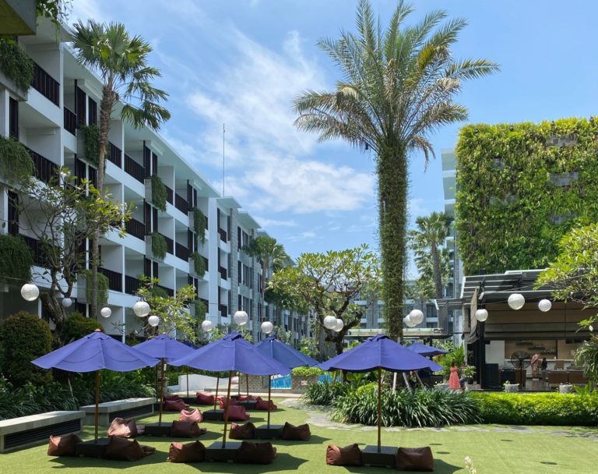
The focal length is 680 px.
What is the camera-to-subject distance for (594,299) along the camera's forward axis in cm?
1581

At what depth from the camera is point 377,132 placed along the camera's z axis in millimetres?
19594

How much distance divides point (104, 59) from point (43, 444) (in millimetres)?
14613

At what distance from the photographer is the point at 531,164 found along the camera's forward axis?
114 ft

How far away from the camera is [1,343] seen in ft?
54.6

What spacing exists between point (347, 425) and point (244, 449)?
599cm

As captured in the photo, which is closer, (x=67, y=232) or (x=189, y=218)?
(x=67, y=232)

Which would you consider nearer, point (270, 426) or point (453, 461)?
point (453, 461)

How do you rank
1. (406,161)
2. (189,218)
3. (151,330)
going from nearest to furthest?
(406,161) → (151,330) → (189,218)

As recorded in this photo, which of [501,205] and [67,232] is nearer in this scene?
[67,232]

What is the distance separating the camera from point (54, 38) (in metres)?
24.6

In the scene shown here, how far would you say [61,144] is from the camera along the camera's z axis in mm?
25625

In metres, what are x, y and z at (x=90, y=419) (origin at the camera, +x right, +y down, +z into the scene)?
(-5.13, 4.50, 16.86)

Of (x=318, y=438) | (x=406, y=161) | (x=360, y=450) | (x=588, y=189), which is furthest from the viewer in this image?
(x=588, y=189)

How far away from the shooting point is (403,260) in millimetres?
18812

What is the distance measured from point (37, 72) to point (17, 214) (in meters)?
5.21

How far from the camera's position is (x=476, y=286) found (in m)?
24.9

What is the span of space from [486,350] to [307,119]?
16648 mm

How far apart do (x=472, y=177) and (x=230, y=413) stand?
71.5ft

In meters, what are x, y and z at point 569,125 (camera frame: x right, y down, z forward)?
(13.75, -5.64, 34.81)

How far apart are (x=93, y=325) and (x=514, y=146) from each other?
24.0 meters

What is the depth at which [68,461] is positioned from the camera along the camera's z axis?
11539mm

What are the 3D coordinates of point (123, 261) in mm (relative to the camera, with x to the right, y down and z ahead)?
(-8381, 1171, 32688)
